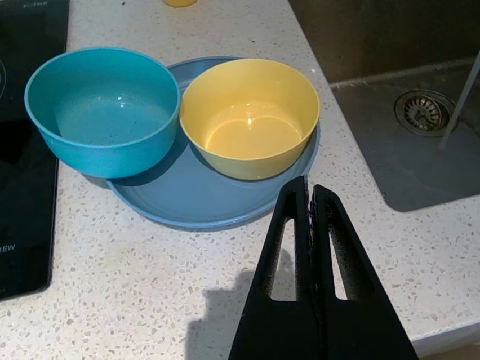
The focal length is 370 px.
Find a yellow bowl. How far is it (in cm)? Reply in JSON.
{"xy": [250, 100], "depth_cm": 36.2}
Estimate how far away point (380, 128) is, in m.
0.639
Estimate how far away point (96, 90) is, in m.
0.340
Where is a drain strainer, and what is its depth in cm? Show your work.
Pixel: (423, 106)
Edge pixels: (397, 100), (447, 122)
Span in pixels = √((447 - 397)² + (122 - 100)²) = 55 px
Real span ≈ 9.6 cm
Distance from the camera = focal length · real span / span in pixels = 370 · 9.6 / 55 = 64.6 cm
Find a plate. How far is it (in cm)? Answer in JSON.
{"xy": [182, 195], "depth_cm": 32.1}
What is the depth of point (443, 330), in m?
0.267
